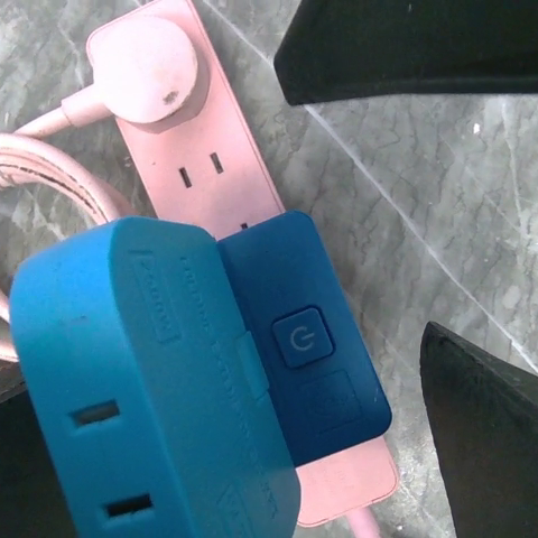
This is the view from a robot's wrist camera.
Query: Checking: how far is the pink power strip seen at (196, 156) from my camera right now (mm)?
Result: 176 millimeters.
